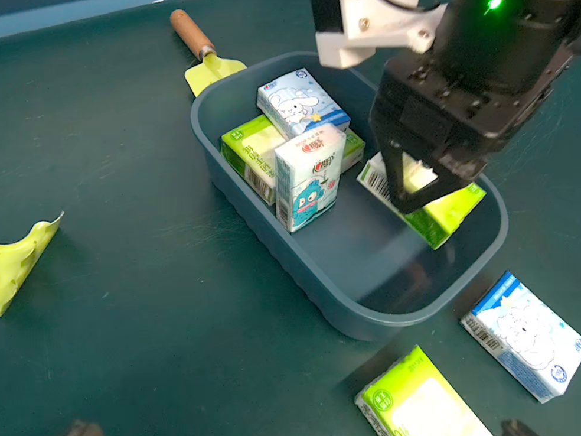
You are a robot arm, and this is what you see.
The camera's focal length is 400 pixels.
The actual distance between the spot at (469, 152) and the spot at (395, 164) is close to 1.9 inches.
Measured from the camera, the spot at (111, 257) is 11.9 inches away.
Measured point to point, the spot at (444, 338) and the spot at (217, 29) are 15.5 inches apart.
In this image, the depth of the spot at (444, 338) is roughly 11.6 inches.
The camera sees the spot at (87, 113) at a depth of 14.8 inches.
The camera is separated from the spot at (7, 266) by 11.0 inches.
